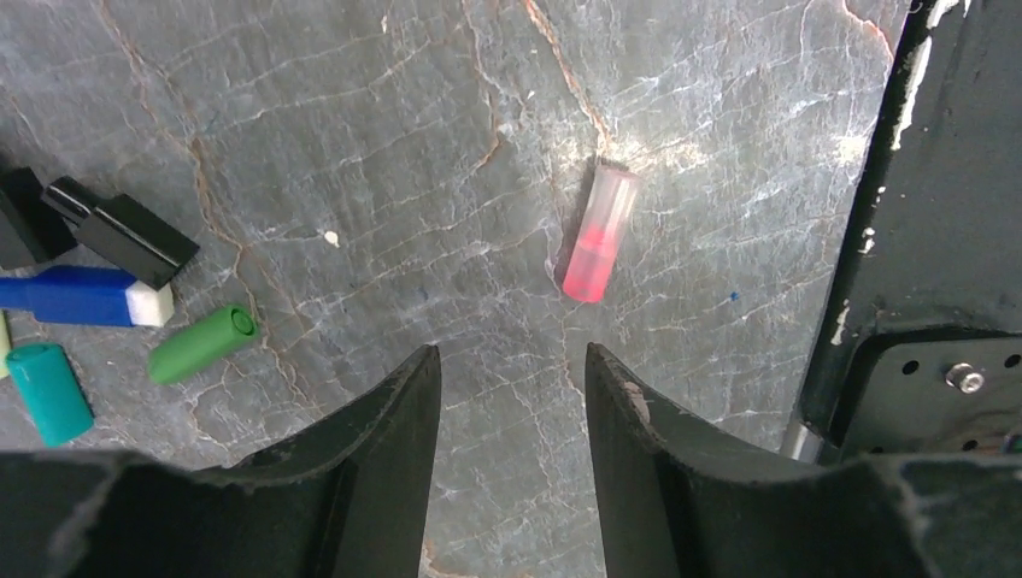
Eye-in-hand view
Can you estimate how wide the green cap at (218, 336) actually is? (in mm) Around 12 mm, I'd say.
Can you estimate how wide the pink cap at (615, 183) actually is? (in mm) Around 13 mm, I'd say.
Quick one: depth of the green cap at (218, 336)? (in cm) Somewhere near 14.9 cm.
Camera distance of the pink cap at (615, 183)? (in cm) 15.1 cm.
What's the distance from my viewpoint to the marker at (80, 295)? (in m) Estimated at 0.137 m.
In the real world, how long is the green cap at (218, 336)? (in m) Probably 0.032 m.
